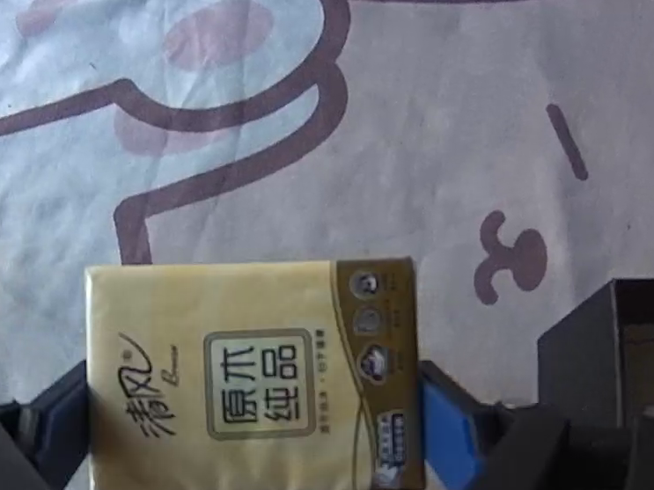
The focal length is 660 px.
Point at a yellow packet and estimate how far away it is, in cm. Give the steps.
Location: (236, 380)
Edges: (89, 385), (416, 377)
Size in pixels = sqrt((416 - 89)^2 + (385 - 377)^2) = 327 px
Real size: about 6.2 cm
Distance = focal length * real size / size in pixels = 660 * 6.2 / 327 = 12.5 cm
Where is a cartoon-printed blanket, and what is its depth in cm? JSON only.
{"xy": [504, 19], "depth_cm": 27.9}
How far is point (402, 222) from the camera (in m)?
0.243
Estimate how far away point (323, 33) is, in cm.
28.4
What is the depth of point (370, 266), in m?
0.126
